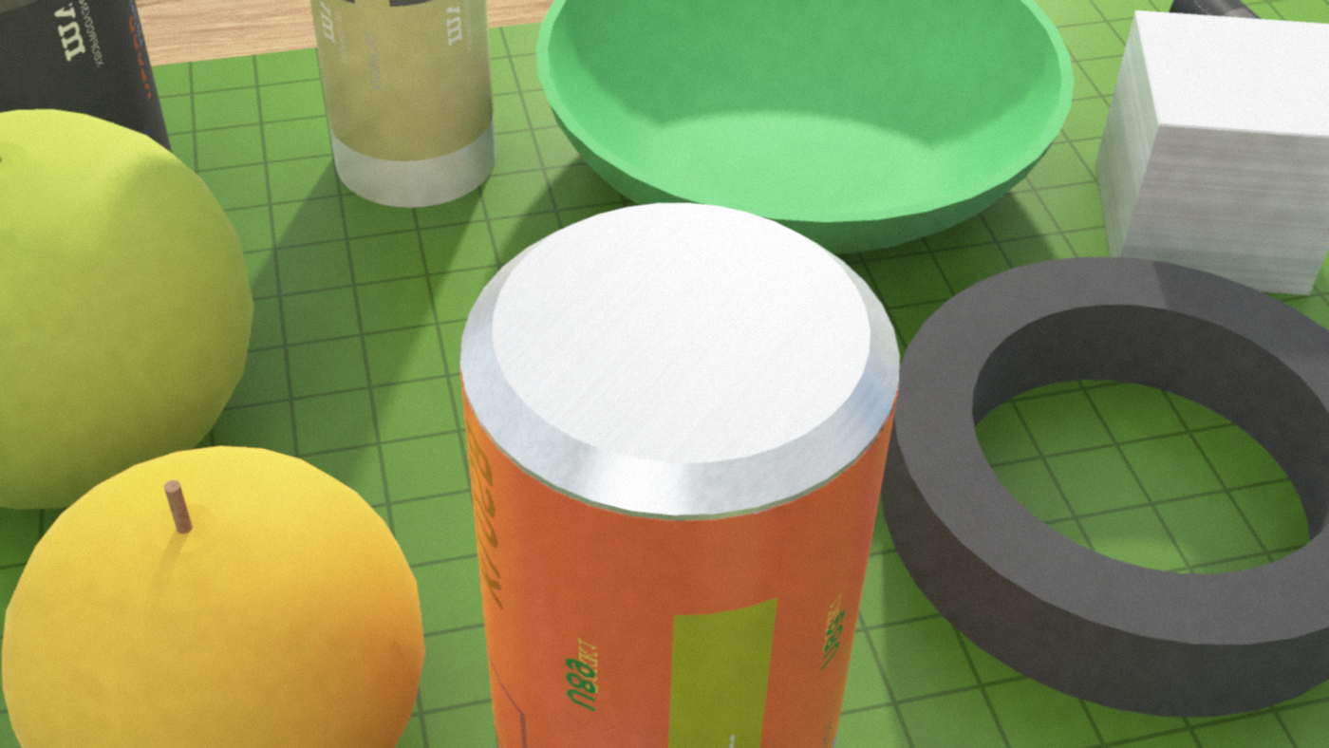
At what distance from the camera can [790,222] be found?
14.29 inches

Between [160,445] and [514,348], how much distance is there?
0.508ft

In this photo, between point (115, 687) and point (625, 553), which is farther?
point (115, 687)

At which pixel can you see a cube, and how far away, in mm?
[1221, 148], 370 mm

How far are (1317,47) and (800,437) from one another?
270mm

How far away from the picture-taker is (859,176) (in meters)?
0.422

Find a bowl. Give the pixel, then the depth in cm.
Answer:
[810, 106], 44.4 cm

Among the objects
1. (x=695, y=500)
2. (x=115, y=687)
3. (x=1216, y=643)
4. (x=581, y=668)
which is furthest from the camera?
(x=1216, y=643)

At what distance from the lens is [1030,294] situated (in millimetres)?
361

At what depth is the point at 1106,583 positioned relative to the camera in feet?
0.995

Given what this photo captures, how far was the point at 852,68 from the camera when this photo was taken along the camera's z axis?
0.455 m

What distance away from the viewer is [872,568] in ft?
1.099

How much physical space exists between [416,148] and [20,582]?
172 millimetres

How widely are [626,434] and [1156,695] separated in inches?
6.72

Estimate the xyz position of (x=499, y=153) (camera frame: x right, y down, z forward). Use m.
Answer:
(-0.044, -0.060, 0.432)

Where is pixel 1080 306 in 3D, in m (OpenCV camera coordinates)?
(0.093, -0.015, 0.358)

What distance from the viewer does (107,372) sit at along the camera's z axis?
29.9 cm

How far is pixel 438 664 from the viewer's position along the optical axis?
1.036ft
